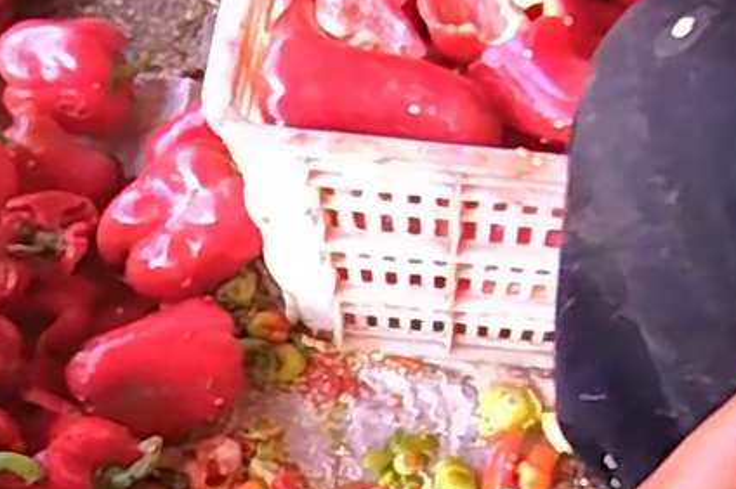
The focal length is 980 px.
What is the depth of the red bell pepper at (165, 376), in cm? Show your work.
Edge pixels: (70, 394), (234, 324)
True span ≈ 12.2 cm
Apparent span = sqrt((234 - 70)^2 + (394 - 324)^2) = 178 px
Depth = focal length * true span / apparent span = 980 * 12.2 / 178 = 67.2 cm
